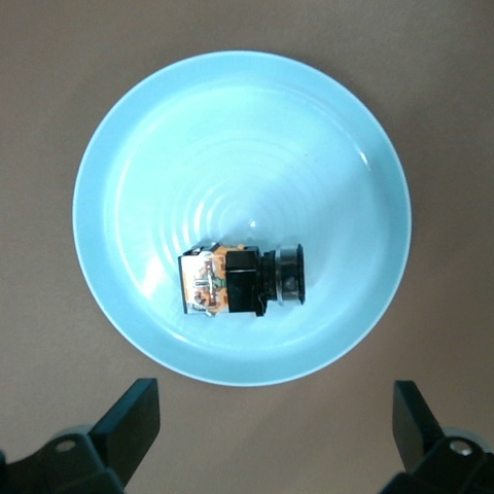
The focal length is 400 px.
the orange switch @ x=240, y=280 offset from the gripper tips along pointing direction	5.1 cm
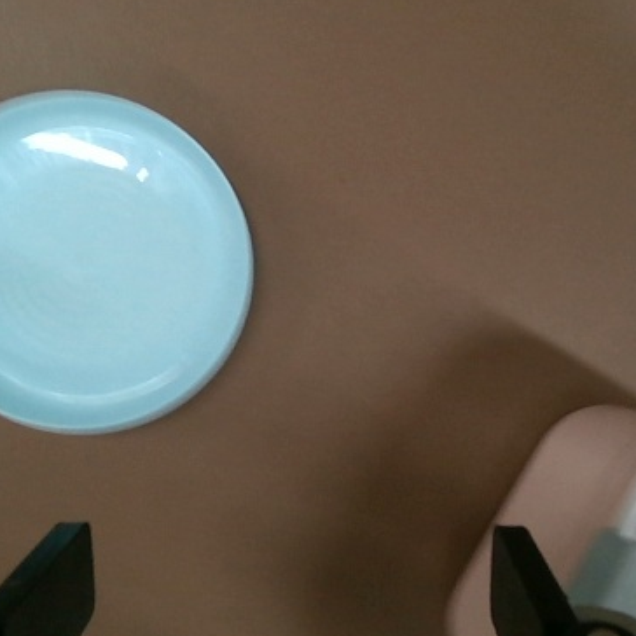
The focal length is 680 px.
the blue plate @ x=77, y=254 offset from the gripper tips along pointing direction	22.6 cm
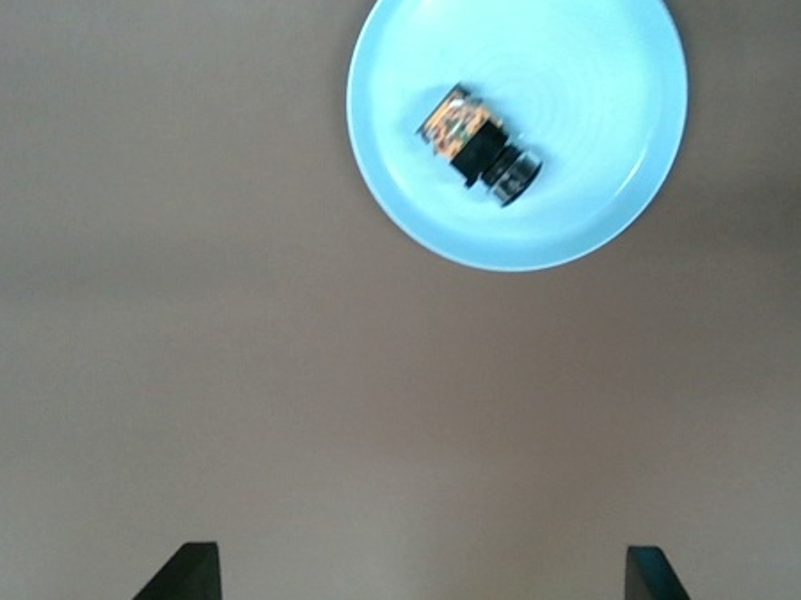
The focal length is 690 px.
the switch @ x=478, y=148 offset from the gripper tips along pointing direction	22.4 cm
